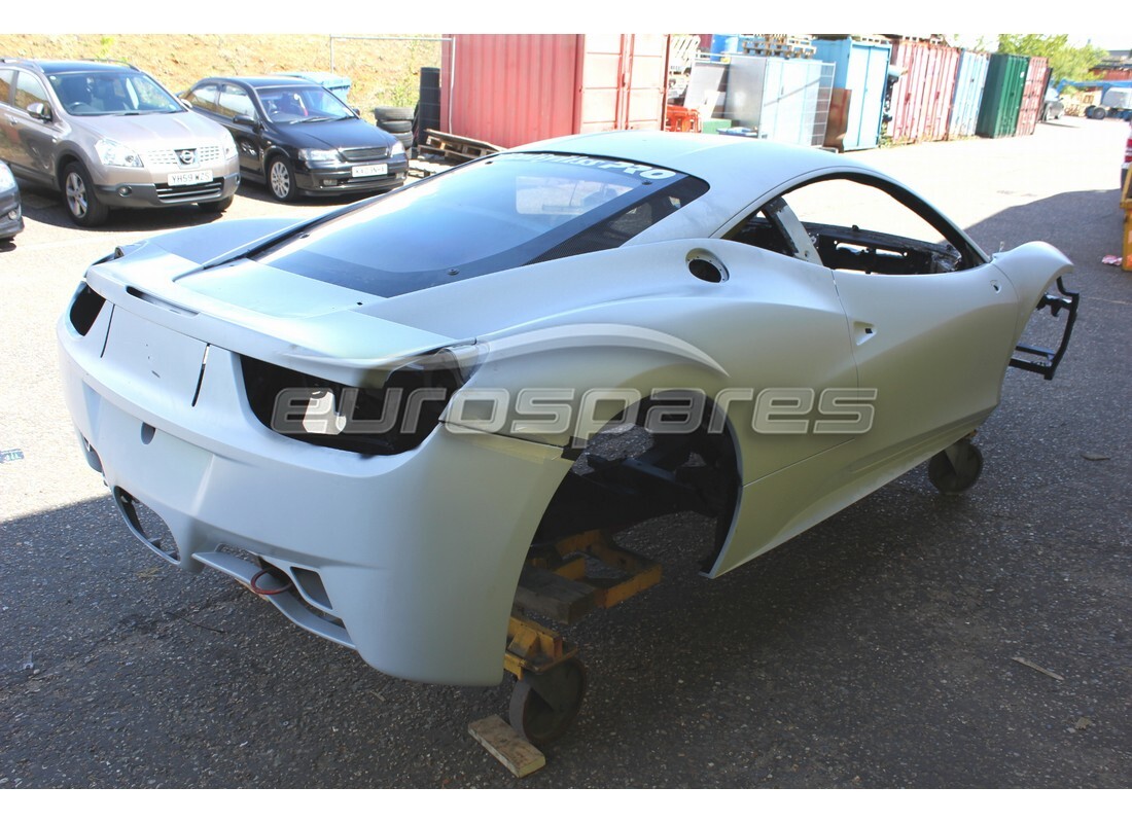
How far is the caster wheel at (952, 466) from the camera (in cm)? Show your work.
Edge pixels: (931, 484), (981, 453)
True size ≈ 26.3 cm
Apparent size = sqrt((981 - 931)^2 + (484 - 453)^2) = 59 px
Focal length ≈ 950 px
Depth = focal length * true size / apparent size = 950 * 26.3 / 59 = 423.5 cm
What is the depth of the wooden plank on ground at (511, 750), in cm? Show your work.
Edge pixels: (478, 719), (537, 771)
True size ≈ 20.8 cm
Apparent size = sqrt((537 - 478)^2 + (771 - 719)^2) = 79 px
Depth = focal length * true size / apparent size = 950 * 20.8 / 79 = 250.1 cm
